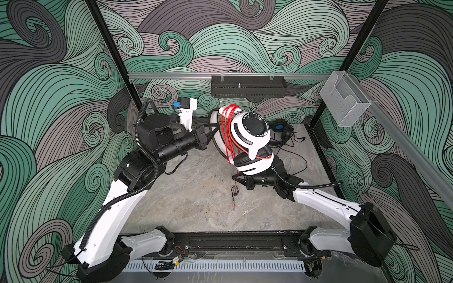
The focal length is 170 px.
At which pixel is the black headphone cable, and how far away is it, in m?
(304, 138), 1.173 m
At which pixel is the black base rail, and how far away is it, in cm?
(289, 243), 74.8 cm
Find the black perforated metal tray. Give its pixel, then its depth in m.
(265, 86), 0.992 m
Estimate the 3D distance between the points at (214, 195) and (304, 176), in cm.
52.9
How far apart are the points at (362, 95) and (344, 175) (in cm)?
44.4
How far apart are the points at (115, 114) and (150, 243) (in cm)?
67.6
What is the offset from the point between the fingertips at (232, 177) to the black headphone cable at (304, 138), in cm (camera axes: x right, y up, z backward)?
51.0, 17.7, -40.9
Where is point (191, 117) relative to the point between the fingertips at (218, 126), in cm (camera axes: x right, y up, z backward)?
-6.9, 1.8, 7.6
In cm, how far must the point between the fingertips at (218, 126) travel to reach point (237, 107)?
11.9
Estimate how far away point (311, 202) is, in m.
0.54
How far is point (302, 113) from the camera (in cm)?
122.7
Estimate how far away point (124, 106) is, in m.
0.99
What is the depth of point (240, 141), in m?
0.38
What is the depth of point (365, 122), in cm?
82.7
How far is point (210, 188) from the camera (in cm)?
93.9
